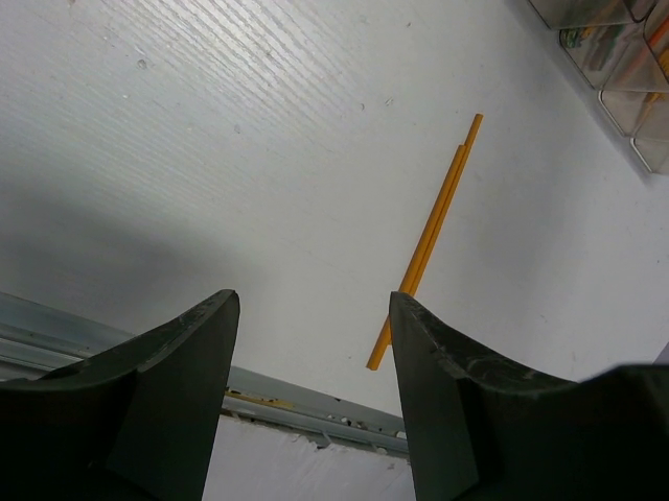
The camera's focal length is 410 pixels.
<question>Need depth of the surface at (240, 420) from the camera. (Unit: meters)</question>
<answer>Approx. 0.297 meters.</answer>
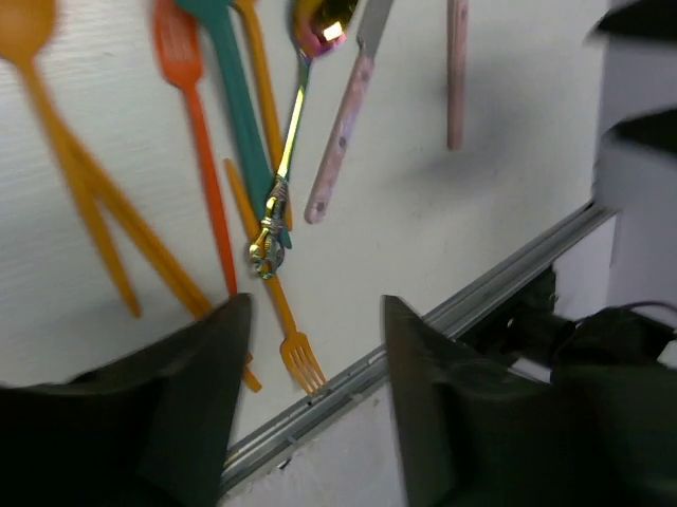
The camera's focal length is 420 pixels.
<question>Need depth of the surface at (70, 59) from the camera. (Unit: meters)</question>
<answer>Approx. 0.185 meters.</answer>
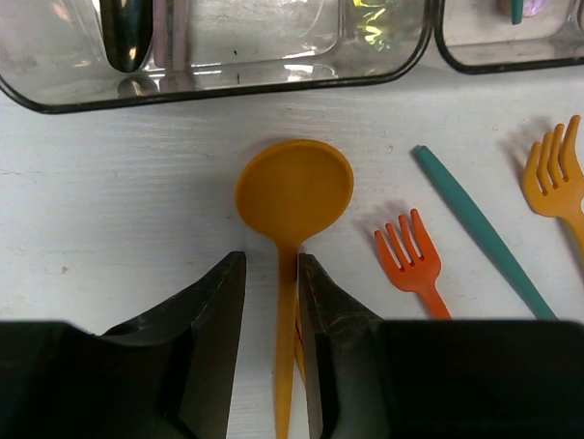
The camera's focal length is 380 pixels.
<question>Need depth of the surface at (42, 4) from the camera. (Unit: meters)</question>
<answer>Approx. 0.108 meters.</answer>
